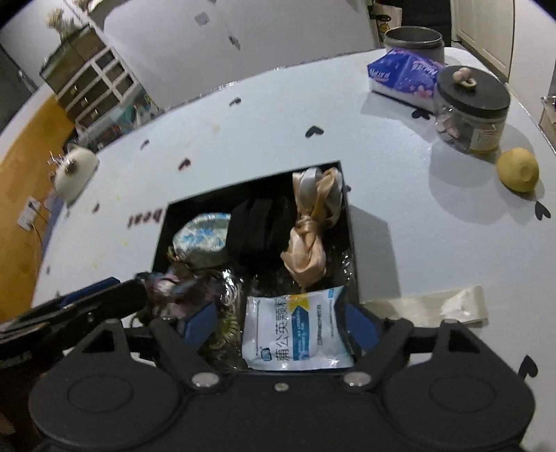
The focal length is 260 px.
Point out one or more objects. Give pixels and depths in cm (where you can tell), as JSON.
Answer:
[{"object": "black box", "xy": [346, 223]}, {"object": "table", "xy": [400, 216], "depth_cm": 24.7}, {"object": "white sachet", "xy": [295, 330], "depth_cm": 20.1}]

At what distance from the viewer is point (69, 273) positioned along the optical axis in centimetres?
43.6

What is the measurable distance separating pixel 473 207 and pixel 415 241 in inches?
3.22

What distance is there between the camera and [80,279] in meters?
0.407

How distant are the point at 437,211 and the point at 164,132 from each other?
57.0 centimetres

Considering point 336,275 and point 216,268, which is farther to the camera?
point 216,268

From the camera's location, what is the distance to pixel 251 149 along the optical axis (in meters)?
0.374

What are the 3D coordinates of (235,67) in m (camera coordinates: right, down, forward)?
(-0.223, -0.801, 0.983)

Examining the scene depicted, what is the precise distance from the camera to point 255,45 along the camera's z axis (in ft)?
2.892

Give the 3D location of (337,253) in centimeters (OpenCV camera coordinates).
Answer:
(4.8, 1.1, 22.6)

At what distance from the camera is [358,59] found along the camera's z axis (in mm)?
406

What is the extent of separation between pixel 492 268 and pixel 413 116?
0.755 feet

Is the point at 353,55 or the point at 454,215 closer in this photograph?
the point at 454,215

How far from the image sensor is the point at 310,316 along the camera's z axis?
200 millimetres

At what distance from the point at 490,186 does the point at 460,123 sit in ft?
0.260

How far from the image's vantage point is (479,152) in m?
0.234

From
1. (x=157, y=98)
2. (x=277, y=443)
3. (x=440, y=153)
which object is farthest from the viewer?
(x=157, y=98)

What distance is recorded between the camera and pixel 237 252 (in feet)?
0.752
